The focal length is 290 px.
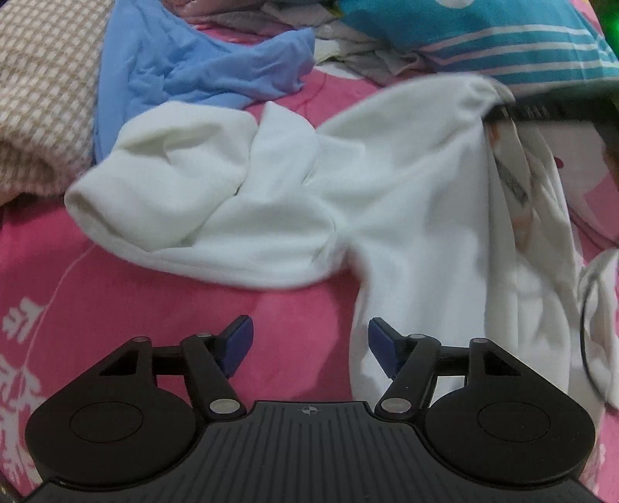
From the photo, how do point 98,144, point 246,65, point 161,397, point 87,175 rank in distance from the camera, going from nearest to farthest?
point 161,397
point 87,175
point 98,144
point 246,65

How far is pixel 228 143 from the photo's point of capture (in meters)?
0.19

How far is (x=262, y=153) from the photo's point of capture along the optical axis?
19.4 cm

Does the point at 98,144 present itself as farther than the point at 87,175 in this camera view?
Yes

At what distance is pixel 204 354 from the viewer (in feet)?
0.28

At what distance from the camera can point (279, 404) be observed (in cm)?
6.6

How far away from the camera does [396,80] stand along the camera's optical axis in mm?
356

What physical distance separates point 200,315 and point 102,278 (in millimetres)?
78

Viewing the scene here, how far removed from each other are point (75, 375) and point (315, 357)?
0.16m

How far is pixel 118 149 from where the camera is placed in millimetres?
160

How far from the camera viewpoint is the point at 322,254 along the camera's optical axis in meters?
0.19

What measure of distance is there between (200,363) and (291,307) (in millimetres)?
107

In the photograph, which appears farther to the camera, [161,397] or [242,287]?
[242,287]

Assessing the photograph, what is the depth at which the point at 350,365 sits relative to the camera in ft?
0.52

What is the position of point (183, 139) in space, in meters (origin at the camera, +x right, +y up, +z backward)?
(-0.089, 0.083, -0.176)

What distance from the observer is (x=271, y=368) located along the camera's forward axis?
16.2 cm

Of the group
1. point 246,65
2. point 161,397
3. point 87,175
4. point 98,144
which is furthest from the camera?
point 246,65

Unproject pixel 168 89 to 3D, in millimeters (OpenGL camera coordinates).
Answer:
(-143, 168, -227)

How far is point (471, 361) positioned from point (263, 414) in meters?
0.07

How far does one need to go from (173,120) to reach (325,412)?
0.20m

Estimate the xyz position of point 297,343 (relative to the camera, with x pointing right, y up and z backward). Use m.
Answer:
(-0.009, -0.052, -0.173)

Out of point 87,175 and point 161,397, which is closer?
point 161,397

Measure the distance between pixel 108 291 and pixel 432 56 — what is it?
43.5 cm
